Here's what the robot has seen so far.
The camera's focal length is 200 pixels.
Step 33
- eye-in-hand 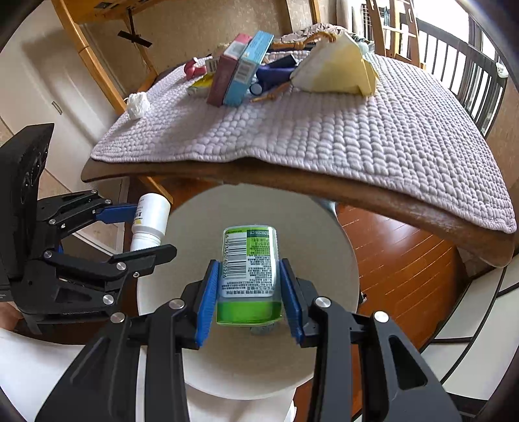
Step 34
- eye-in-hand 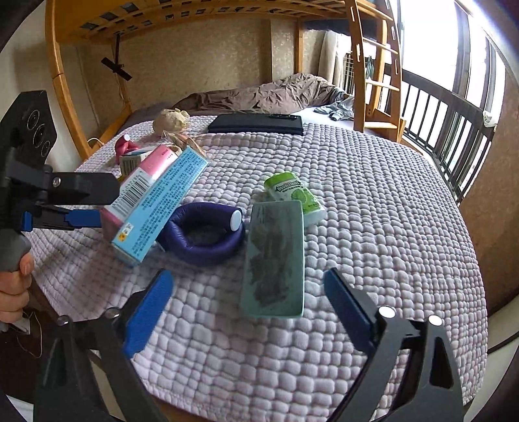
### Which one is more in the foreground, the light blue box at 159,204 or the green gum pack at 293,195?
The light blue box

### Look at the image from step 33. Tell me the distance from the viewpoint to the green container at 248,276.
96 millimeters

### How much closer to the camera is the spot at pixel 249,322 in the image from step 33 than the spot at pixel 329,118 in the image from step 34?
1270 millimeters

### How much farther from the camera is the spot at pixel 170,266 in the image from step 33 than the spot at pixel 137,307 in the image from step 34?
208 millimeters

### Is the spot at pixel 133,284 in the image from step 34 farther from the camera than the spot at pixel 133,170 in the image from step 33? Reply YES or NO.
NO

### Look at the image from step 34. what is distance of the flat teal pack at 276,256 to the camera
136 millimeters

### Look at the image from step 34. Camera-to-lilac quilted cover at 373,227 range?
172 millimeters

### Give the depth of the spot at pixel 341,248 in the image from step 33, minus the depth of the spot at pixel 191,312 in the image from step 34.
49 millimeters

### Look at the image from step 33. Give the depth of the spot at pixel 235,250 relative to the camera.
106 millimeters

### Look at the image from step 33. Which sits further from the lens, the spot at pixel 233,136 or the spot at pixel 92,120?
The spot at pixel 92,120

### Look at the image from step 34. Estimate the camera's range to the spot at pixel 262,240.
145 millimeters

